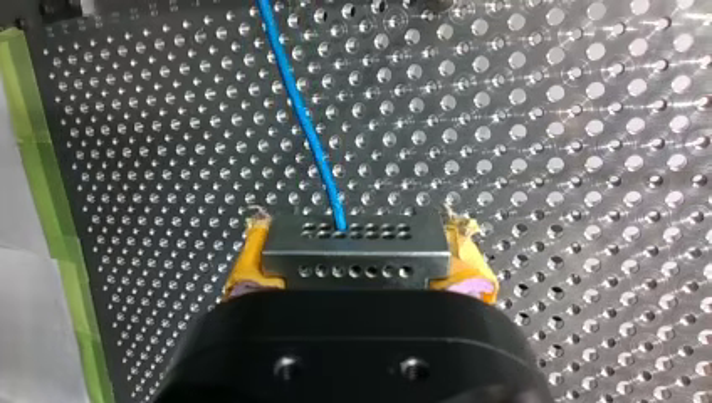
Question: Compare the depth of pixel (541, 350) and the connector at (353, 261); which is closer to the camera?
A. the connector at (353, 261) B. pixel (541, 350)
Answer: A. the connector at (353, 261)

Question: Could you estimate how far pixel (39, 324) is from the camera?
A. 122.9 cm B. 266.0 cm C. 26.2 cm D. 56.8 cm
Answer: D. 56.8 cm

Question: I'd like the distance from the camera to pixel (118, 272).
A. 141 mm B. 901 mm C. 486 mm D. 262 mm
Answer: C. 486 mm

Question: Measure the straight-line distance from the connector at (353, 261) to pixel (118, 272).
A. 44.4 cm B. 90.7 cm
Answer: A. 44.4 cm

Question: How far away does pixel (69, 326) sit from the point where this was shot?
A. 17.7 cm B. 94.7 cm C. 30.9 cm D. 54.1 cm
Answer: D. 54.1 cm

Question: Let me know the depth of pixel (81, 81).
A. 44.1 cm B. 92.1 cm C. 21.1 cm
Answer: A. 44.1 cm

